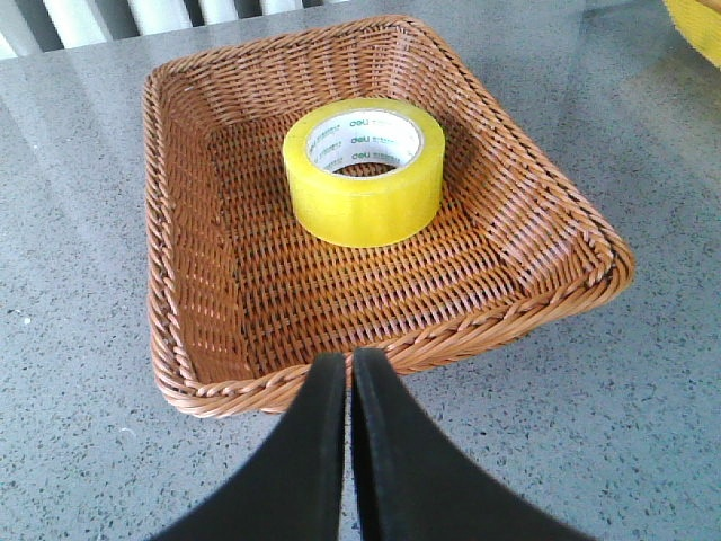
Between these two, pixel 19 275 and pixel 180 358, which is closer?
pixel 180 358

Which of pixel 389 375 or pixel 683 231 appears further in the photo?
pixel 683 231

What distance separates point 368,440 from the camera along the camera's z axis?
8.1cm

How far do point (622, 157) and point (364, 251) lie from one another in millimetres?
225

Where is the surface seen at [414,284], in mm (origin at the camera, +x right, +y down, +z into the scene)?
(33, 25, 346)

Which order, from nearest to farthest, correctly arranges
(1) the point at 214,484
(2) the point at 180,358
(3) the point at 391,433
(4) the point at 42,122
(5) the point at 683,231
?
(3) the point at 391,433, (2) the point at 180,358, (1) the point at 214,484, (5) the point at 683,231, (4) the point at 42,122

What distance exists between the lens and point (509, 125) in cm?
36.7

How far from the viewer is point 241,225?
396 millimetres

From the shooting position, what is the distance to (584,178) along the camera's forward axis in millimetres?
422

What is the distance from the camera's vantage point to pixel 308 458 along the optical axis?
0.240 ft

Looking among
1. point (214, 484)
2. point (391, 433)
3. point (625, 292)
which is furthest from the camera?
point (625, 292)

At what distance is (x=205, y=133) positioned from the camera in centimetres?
47.2

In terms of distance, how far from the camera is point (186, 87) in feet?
1.52

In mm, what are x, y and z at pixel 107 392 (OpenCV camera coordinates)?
(-147, 86, 323)

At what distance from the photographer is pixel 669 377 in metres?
0.30

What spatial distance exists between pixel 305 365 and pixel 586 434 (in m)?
0.15

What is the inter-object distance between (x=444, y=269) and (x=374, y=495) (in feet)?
0.94

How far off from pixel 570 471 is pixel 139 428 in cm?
22.8

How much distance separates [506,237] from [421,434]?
0.29 meters

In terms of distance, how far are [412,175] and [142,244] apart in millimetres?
207

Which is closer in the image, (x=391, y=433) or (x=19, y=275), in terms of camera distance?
(x=391, y=433)

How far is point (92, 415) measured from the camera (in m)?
0.31

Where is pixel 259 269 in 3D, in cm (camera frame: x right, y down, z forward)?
(-6.8, 1.6, 36.8)
